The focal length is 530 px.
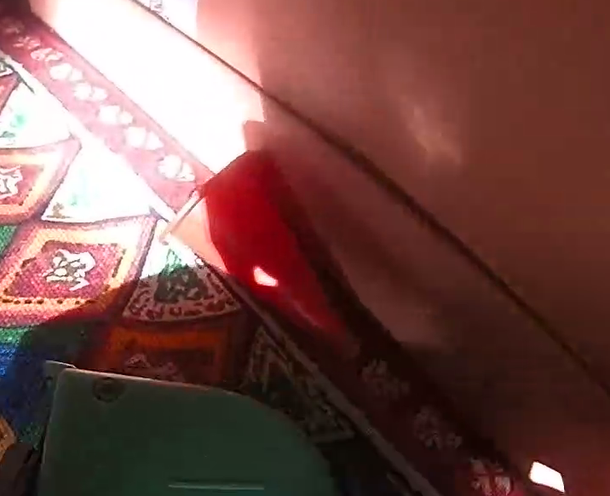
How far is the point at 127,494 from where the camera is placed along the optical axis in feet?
0.271

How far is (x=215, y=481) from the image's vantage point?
87mm

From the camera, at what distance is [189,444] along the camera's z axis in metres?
0.091

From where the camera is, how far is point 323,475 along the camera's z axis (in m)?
0.096

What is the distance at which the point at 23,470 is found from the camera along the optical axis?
0.278 ft

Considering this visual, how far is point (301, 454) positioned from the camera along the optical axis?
95 millimetres

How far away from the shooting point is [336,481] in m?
0.098

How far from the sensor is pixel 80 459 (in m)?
0.085

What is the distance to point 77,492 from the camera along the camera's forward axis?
0.266 feet
